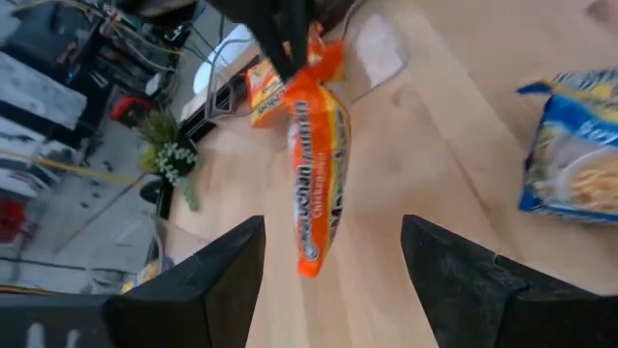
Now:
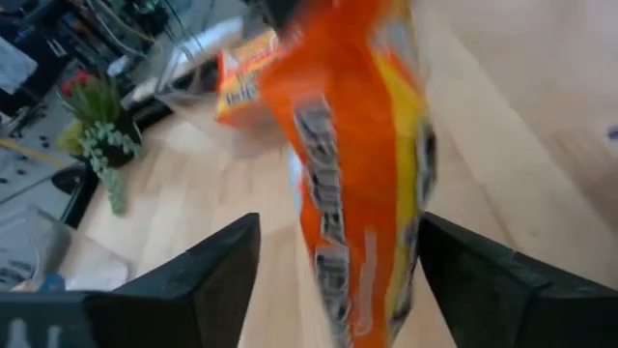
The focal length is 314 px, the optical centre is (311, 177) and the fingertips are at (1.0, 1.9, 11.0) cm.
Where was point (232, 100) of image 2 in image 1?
[261, 109]
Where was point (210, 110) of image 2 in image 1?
[245, 119]
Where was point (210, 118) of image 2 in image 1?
[246, 124]
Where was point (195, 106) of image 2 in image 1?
[234, 118]
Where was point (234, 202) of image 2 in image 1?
[277, 186]
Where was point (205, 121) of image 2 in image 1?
[243, 127]
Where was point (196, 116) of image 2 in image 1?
[235, 125]
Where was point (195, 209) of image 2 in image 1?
[251, 197]
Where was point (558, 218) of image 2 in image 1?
[499, 159]
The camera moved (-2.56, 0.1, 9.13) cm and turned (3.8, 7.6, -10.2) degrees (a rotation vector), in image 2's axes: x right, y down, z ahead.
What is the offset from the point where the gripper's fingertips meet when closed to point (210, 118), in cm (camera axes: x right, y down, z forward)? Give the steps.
In image 1: (246, 124)
Lens distortion: small, but the point shifts too little to triangulate reliably
Depth by eye: about 31.7 cm
Right of the camera = (x - centre x) * depth / focal length = (210 - 311) * 31.7 / 314 = -10.2 cm
Down from the camera = (y - centre y) * depth / focal length = (118 - 177) * 31.7 / 314 = -6.0 cm
Offset = (right, down, depth) - fingertips = (-10.2, -6.0, 31.7) - (1.0, 1.9, 11.0) = (-11.2, -7.9, 20.7) cm
Between the fingers? no
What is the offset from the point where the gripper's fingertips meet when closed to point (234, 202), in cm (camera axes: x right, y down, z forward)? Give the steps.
In image 1: (277, 186)
Lens distortion: small
With the camera's turn undone = (277, 186) rotated by (-3.8, -7.6, 10.2) degrees = (231, 197)
Disparity in y = 197 - 202 = -5 px, too small to triangulate
Depth by eye: about 31.0 cm
Right of the camera = (x - centre x) * depth / focal length = (234 - 311) * 31.0 / 314 = -7.6 cm
Down from the camera = (y - centre y) * depth / focal length = (202 - 177) * 31.0 / 314 = 2.5 cm
Offset = (right, down, depth) - fingertips = (-7.6, 2.5, 31.0) - (1.0, 1.9, 11.0) = (-8.6, 0.6, 20.0) cm
Between the fingers? no
